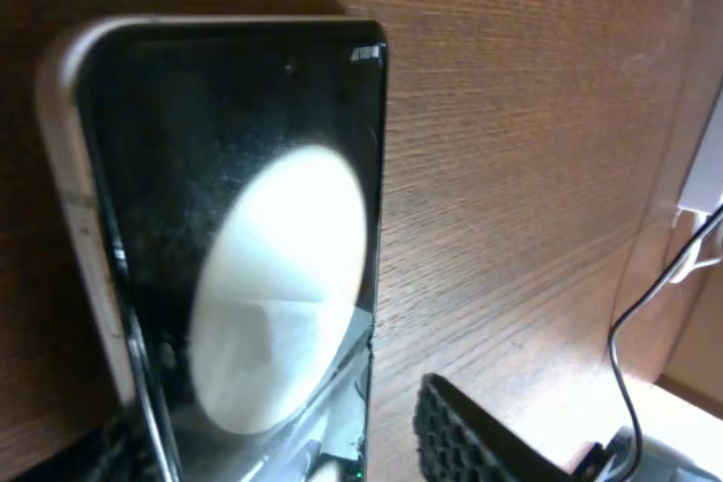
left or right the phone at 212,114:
left
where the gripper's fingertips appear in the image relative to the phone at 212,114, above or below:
below
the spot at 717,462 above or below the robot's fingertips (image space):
below
